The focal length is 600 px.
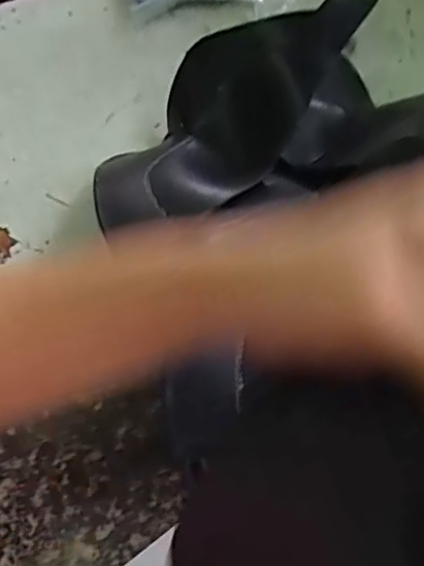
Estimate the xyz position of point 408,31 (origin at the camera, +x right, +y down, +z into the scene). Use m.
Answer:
(0.162, -0.205, 0.529)

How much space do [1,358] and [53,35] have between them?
427 millimetres

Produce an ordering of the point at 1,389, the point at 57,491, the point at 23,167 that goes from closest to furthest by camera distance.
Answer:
1. the point at 1,389
2. the point at 57,491
3. the point at 23,167

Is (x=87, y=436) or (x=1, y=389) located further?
(x=87, y=436)

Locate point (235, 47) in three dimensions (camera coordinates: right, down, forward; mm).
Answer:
(16, -159, 433)

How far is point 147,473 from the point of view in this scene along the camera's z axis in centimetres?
33.0

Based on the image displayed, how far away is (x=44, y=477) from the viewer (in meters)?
0.330

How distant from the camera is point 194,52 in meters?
0.468

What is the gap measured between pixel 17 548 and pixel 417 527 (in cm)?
21.6

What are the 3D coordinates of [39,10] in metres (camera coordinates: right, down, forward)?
(-0.158, -0.245, 0.577)

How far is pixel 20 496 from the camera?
0.325 metres

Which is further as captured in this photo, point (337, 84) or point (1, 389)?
point (337, 84)

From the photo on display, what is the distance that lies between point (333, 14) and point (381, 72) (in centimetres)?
11.0

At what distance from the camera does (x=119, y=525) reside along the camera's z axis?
0.316m

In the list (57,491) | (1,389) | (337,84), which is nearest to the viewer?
(1,389)

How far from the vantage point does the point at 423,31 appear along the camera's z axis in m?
0.530

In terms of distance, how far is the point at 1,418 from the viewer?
0.256 meters

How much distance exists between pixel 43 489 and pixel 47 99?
34.3 centimetres

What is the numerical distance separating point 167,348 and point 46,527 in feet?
0.500

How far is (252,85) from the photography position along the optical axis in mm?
440

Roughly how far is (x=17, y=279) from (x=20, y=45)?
40.6 centimetres

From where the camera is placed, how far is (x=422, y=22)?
535mm
